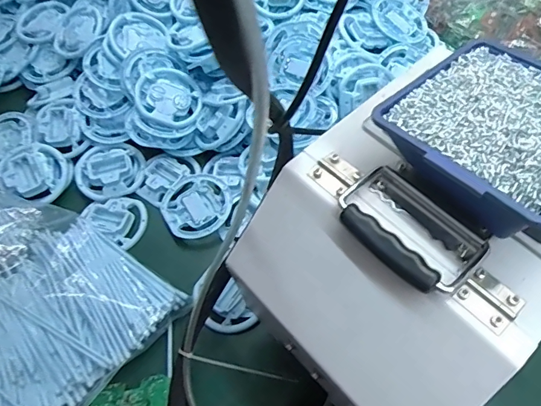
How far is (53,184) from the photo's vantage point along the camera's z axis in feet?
2.36

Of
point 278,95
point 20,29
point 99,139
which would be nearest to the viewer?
point 278,95

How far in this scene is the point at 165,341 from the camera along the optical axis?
1.893 feet

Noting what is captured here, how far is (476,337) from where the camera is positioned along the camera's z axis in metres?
0.27

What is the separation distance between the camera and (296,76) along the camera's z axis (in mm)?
707

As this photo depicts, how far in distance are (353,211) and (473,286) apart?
0.09 m

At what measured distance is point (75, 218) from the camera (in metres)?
0.67

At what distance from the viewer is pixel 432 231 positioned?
0.31m

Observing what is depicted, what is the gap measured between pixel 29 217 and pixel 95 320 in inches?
7.02

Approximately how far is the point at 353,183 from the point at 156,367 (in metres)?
0.39

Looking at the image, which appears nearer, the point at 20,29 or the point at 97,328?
the point at 97,328

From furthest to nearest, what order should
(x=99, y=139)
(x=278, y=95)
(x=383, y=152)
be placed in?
(x=99, y=139)
(x=278, y=95)
(x=383, y=152)

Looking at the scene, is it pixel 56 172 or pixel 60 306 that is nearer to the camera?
pixel 60 306

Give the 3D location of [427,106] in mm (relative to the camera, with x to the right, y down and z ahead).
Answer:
(109, -67, 297)

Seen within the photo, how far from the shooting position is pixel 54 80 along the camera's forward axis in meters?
0.85

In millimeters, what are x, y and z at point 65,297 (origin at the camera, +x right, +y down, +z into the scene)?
(-263, 122, 583)

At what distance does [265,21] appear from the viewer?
0.76 meters

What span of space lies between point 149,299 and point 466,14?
72.4 centimetres

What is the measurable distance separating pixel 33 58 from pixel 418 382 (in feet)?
2.96

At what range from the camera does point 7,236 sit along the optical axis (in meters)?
0.61

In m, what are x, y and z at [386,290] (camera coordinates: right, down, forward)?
(0.083, 0.062, 0.307)
